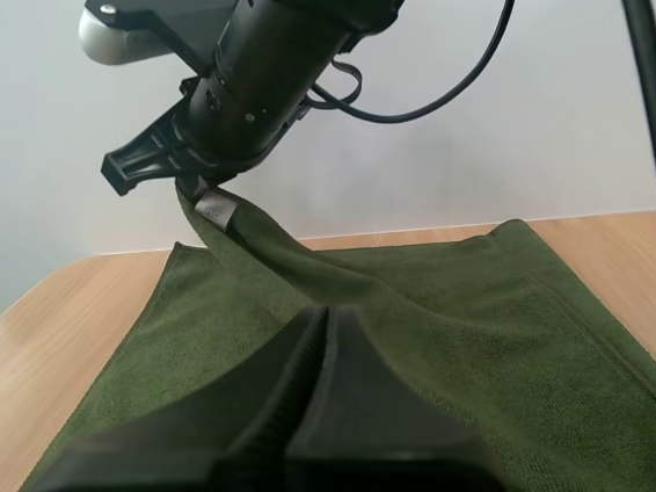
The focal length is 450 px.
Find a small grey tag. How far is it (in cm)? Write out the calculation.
Position in the image: (214, 207)
Opposite edges: (198, 200), (231, 217)
Apparent size = √((231 − 198)² + (217 − 200)²) = 37 px
Real size ≈ 2.7 cm
Depth = focal length × real size / apparent size = 450 × 2.7 / 37 = 32.8 cm
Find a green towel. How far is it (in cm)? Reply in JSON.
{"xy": [482, 323], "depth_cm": 35.0}
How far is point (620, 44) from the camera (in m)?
0.42
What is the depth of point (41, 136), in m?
0.45
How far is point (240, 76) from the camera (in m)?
0.24
